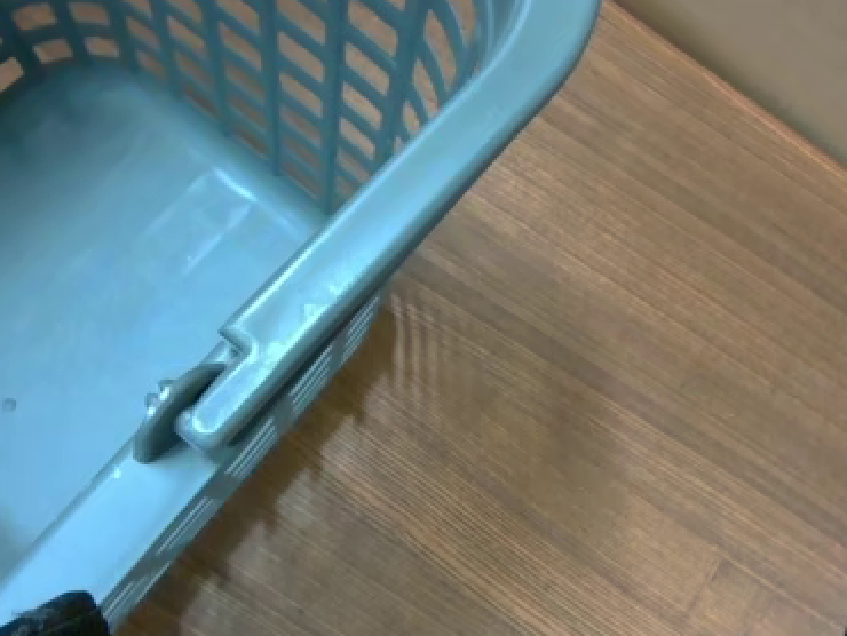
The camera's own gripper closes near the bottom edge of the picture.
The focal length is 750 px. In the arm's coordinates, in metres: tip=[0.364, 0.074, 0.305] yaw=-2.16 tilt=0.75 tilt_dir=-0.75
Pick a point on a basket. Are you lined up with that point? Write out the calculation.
Basket: at (111, 161)
Where the gripper would land if it went straight down: (387, 593)
Gap right in the picture ≈ -0.162 m
Gap up in the picture ≈ 0.225 m
Picture right, in the arm's axes = (cos(yaw), sin(yaw)) = (cos(-2.16), sin(-2.16)) = (-0.556, -0.831)
Picture up, in the arm's axes = (-sin(yaw), cos(yaw)) = (0.831, -0.556)
Move = gap right × picture right + gap up × picture up = -0.162 × (-0.556, -0.831) + 0.225 × (0.831, -0.556) = (0.277, 0.010) m
New position = tip + move = (0.364, 0.074) + (0.277, 0.010) = (0.641, 0.084) m
Distance to move = √(0.277² + 0.010²) = 0.277 m
Lined up (within 0.02 m)? 0.277 ≥ 0.02, so no
